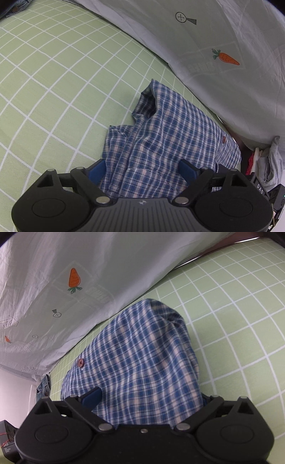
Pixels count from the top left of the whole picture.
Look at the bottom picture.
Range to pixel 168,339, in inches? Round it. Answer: 4 in
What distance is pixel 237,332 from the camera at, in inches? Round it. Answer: 5 in
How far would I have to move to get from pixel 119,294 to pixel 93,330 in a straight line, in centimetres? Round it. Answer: 16 cm
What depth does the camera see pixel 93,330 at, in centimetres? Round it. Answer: 39 cm
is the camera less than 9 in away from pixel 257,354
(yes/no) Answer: yes
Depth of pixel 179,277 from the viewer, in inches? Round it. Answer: 10 in
